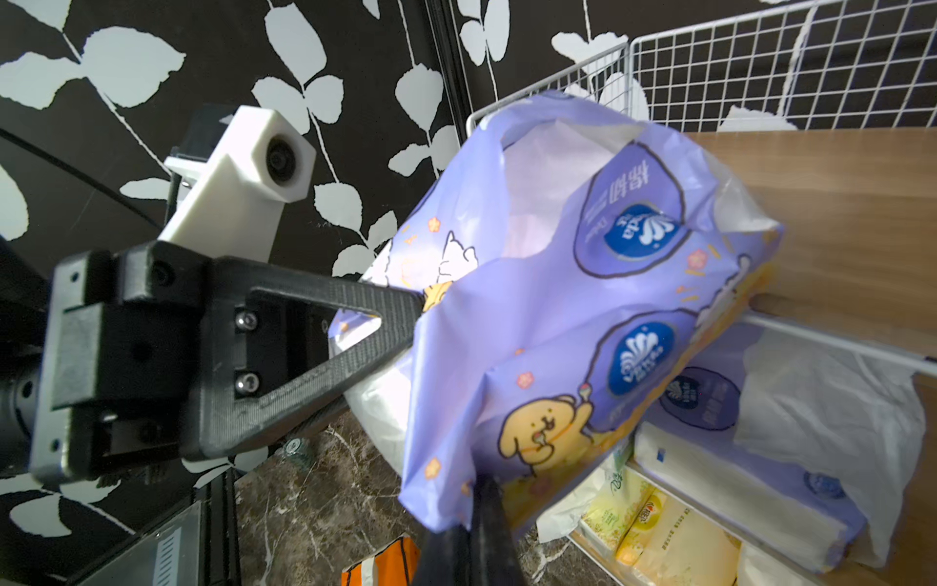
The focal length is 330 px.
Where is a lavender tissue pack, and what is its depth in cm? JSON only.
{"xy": [583, 247], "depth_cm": 9.9}
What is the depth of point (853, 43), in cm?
26.3
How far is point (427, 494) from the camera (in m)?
0.072
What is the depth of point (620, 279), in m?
0.098
